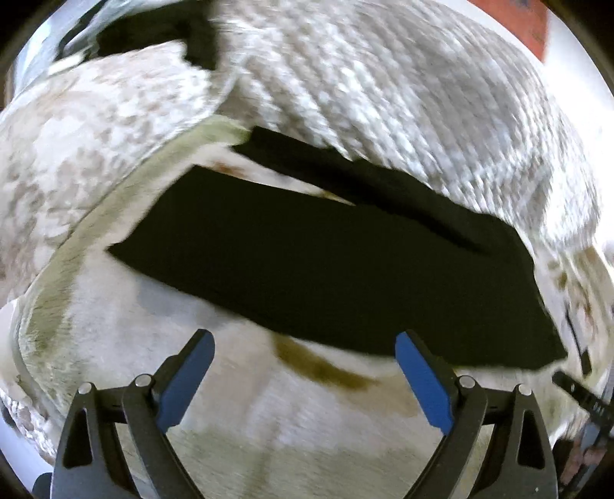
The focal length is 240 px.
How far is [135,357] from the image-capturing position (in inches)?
4.28

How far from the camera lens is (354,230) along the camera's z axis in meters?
0.24

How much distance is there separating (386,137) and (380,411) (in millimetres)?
450

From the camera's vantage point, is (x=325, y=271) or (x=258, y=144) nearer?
(x=325, y=271)

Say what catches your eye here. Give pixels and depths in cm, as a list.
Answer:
- pale floral bedspread (269, 422): 11.1 cm

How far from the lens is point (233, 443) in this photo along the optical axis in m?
0.10

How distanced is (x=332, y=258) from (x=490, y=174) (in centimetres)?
49.8

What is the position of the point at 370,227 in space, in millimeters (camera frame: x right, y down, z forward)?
(74, -39, 249)

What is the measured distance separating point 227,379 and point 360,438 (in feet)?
0.29

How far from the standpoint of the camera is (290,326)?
6.06 inches

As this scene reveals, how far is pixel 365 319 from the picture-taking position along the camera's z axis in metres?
0.17

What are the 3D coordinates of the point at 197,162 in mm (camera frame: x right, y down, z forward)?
(-133, -127, 256)

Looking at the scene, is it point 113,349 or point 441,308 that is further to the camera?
point 441,308

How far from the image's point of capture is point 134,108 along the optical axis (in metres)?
0.18

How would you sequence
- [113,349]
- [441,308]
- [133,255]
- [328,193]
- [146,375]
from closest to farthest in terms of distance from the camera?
[146,375], [113,349], [133,255], [441,308], [328,193]

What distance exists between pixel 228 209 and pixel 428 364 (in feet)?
0.65

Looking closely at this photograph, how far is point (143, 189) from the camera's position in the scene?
0.20 metres

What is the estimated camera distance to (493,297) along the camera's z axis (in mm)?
220
